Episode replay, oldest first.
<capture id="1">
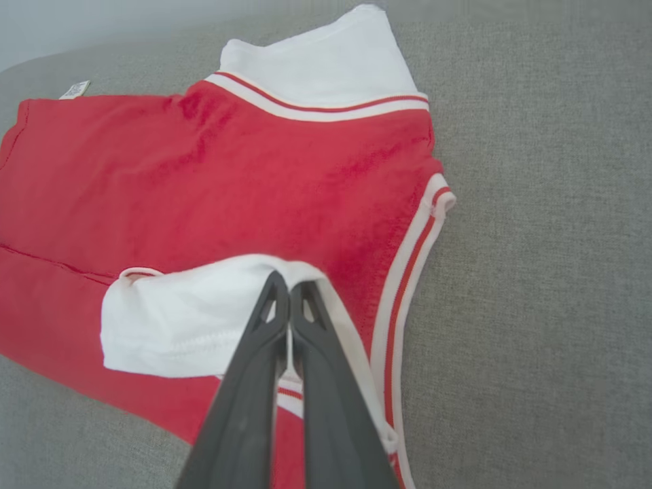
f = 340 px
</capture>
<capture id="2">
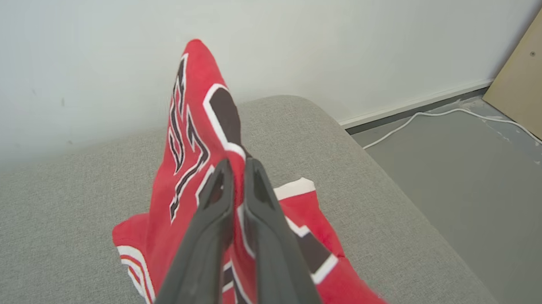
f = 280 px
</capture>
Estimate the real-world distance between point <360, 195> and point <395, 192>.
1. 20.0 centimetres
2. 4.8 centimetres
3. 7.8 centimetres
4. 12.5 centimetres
2

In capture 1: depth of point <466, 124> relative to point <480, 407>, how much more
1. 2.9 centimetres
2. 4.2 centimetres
2

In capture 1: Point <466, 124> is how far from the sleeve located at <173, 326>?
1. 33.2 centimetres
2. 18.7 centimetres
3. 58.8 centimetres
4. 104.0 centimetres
2

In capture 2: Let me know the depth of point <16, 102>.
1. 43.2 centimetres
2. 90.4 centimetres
1

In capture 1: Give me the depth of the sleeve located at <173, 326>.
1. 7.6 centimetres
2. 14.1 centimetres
2

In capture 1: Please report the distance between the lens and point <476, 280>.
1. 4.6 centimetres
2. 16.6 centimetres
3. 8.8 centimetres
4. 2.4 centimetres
2

